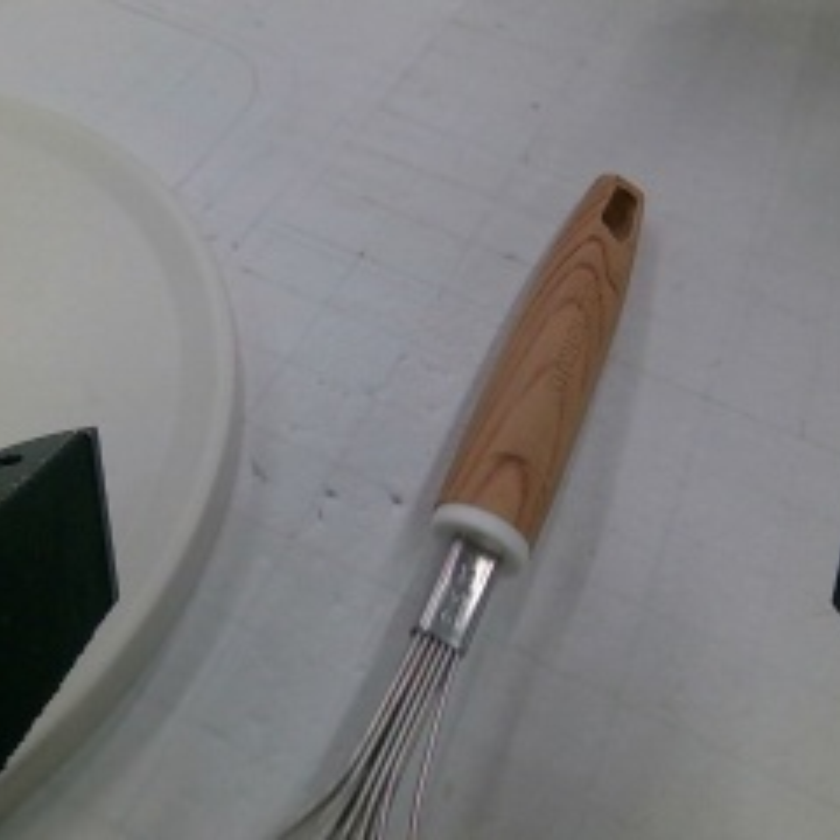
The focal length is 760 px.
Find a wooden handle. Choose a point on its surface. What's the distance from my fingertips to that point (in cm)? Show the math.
Where the fingertips would meet: pixel (464, 470), depth: about 11.4 cm
Wooden handle: pixel (519, 435), depth: about 15.0 cm
Forward = object depth - fingertip depth = 15.0 - 11.4 = 3.6 cm
Right of the fingertips: about 1.4 cm
Down from the fingertips: about -0.4 cm
Straight-line distance = sqrt(forward^2 + right^2 + down^2) = sqrt(3.6^2 + 1.4^2 + (-0.4)^2) = 3.9 cm
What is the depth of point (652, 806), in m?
0.136
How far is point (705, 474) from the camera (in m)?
0.176
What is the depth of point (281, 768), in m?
0.133
